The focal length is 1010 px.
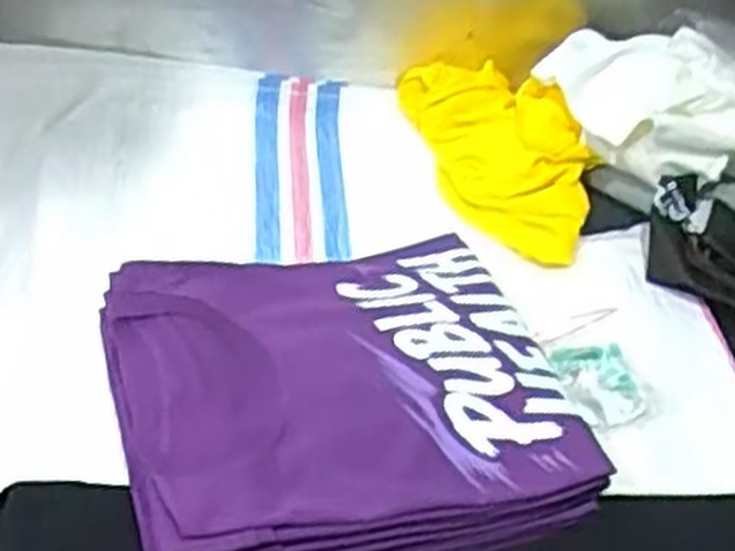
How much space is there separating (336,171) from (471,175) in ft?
0.519

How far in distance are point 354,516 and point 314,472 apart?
0.040 metres

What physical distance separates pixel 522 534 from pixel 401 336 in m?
0.173

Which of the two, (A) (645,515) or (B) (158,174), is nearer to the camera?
(A) (645,515)

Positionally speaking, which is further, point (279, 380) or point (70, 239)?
point (70, 239)

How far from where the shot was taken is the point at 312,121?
1.123 metres

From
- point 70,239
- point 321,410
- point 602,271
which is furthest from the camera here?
point 70,239

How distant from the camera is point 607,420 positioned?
849 mm

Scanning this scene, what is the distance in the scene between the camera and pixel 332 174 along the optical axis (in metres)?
1.084

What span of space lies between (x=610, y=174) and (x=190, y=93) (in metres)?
0.454

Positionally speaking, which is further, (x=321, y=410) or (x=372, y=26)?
(x=372, y=26)

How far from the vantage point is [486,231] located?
102.2 centimetres

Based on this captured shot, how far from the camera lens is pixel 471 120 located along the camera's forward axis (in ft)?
3.713

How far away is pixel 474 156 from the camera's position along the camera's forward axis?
1.025 m

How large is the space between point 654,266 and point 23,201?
640 millimetres

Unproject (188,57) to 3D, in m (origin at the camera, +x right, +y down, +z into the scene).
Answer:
(-0.191, -0.233, 1.070)

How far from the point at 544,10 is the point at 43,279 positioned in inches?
24.72

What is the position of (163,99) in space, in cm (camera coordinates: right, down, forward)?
(-22.2, -19.3, 109.5)

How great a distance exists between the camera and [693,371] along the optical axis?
87.7 centimetres

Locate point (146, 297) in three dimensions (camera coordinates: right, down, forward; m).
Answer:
(-0.171, 0.017, 0.778)

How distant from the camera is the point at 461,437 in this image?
2.423ft

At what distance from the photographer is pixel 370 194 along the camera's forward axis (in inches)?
44.23

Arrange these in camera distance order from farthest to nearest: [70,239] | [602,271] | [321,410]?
[70,239] > [602,271] > [321,410]
